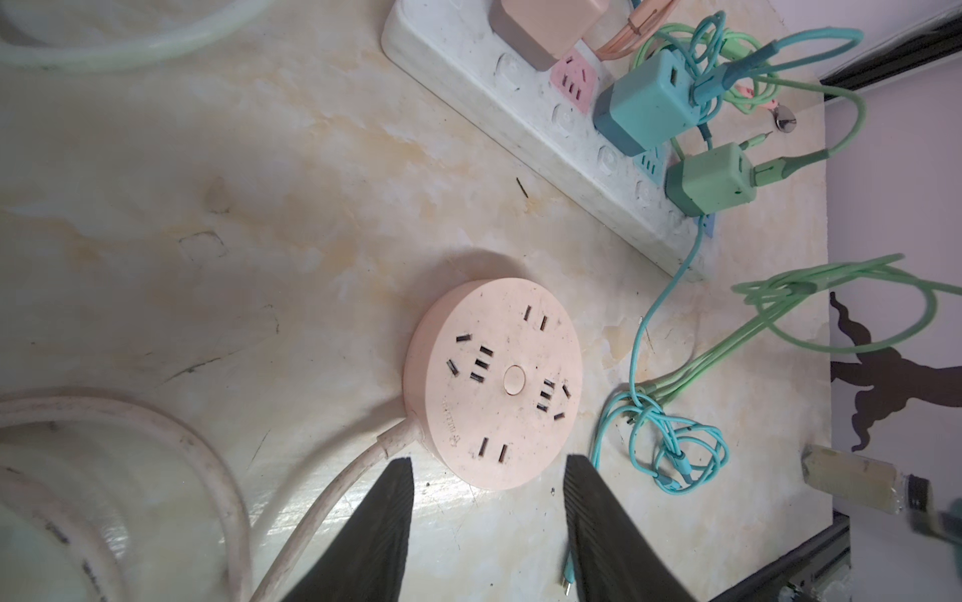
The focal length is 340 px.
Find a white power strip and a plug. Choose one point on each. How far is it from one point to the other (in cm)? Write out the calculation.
White power strip: at (439, 40), depth ≈ 15.7 cm
Plug: at (646, 111), depth ≈ 19.4 cm
Gap in the image plane ≈ 11.5 cm
Depth gap = 19.4 − 15.7 = 3.7 cm
Straight-line distance = √(gap in the image plane² + depth gap²) = √(11.5² + 3.7²) = 12.1 cm
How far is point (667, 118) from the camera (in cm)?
19.4
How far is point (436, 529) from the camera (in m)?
0.178
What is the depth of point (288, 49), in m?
0.150
